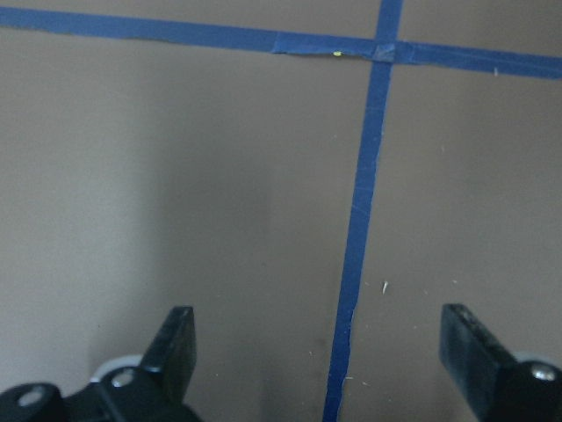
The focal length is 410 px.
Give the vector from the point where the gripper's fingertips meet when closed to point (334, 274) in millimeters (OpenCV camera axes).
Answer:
(12, -6, 50)

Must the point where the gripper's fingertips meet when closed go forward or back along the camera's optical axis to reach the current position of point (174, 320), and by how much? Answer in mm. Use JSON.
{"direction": "back", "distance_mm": 30}

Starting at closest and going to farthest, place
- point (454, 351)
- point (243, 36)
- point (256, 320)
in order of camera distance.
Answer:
point (454, 351)
point (243, 36)
point (256, 320)

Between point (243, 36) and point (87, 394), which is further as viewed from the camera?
point (243, 36)

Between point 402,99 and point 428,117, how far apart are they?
0.015 m

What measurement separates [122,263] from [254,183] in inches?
3.15

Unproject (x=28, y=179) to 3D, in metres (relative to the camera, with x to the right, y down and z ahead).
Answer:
(-0.129, -0.015, 0.204)

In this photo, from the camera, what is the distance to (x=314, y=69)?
0.628ft

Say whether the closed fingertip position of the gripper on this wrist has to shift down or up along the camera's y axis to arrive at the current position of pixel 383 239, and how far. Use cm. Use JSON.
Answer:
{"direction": "up", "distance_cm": 2.4}

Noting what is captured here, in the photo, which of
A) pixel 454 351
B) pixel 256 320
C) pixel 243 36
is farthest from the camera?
pixel 256 320

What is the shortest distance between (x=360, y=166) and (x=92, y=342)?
169 millimetres

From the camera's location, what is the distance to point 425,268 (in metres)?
0.208

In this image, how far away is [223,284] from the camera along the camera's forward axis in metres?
0.212

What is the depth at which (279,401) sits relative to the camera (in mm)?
223

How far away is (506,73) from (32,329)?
27.1 cm

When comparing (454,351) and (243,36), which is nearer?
(454,351)

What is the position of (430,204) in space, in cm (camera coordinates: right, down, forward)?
(7.0, -0.3, 20.2)

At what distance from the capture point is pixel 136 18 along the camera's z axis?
18.9cm

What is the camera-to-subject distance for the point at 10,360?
22.3cm

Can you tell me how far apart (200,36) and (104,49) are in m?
0.046

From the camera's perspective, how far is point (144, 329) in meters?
0.217

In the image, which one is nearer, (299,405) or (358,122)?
(358,122)

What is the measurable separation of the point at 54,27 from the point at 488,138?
0.211m

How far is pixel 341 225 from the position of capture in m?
0.205

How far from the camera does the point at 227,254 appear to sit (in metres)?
0.209

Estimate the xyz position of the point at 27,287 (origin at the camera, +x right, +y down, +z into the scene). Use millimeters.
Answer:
(-137, 40, 215)

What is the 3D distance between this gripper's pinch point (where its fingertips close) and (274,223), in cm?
5.9
